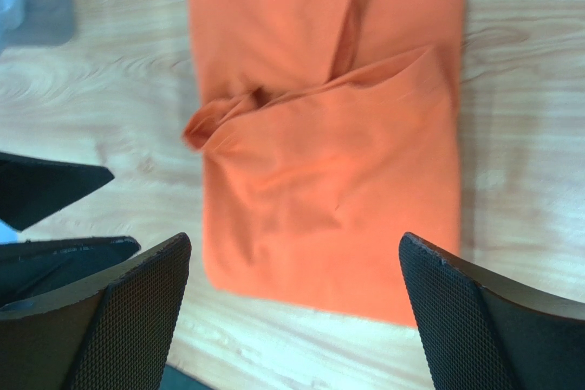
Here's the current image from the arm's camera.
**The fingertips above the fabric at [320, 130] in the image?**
No

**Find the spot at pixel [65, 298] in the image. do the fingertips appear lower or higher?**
Higher

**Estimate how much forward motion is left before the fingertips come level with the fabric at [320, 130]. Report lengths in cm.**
10.4

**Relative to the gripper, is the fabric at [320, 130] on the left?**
No

